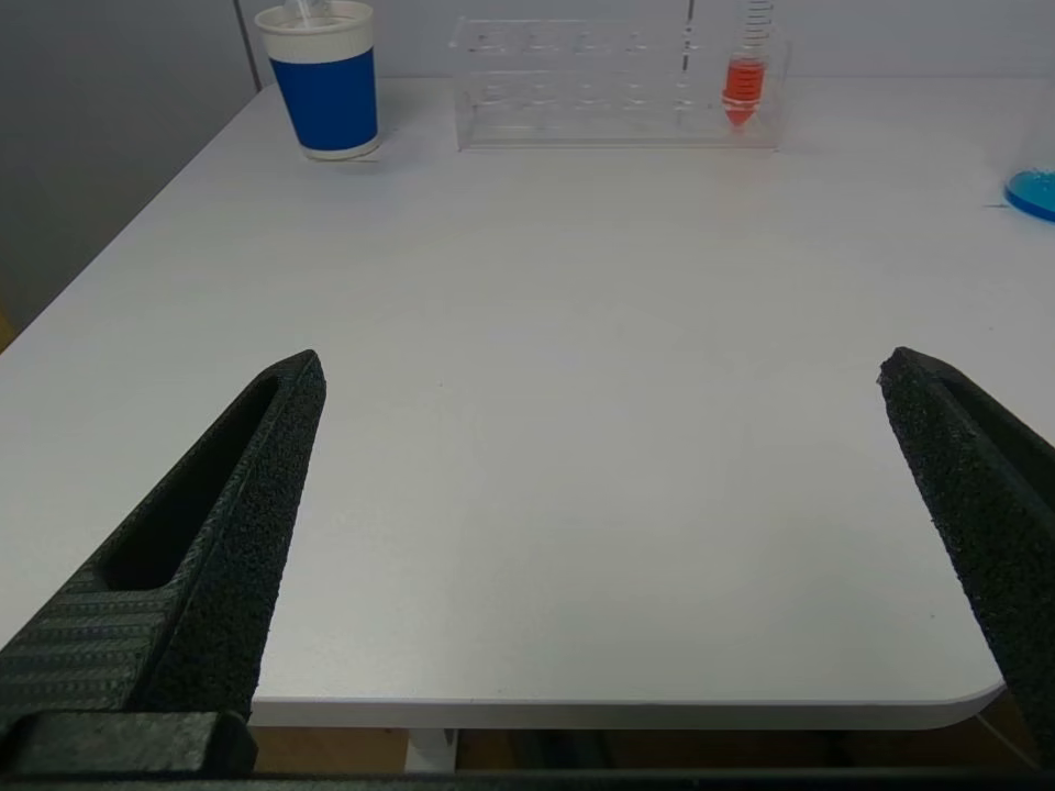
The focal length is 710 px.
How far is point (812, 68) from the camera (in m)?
0.662
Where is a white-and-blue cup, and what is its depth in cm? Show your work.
Location: (321, 53)
Edge pixels: (279, 86), (375, 75)
Span in pixels = √((375 - 279)² + (86 - 75)²) = 97 px
Physical span ≈ 6.6 cm
Depth = focal length · physical span / span in pixels = 710 · 6.6 / 97 = 48.3 cm
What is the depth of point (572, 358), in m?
0.336
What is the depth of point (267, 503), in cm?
9.6
